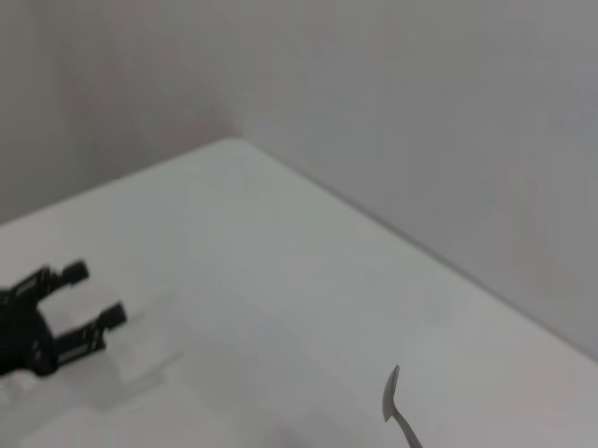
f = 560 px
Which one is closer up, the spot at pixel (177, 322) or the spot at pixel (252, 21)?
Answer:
The spot at pixel (177, 322).
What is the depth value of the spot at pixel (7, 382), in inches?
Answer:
About 19.7 in.
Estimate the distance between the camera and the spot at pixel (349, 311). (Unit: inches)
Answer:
About 22.0 in.
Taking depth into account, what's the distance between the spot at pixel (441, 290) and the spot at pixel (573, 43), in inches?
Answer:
About 10.7 in.
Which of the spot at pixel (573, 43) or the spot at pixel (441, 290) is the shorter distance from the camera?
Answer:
The spot at pixel (573, 43).
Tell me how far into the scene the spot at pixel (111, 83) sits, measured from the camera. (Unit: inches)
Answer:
About 42.4 in.
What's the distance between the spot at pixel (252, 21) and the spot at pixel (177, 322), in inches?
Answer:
About 14.4 in.
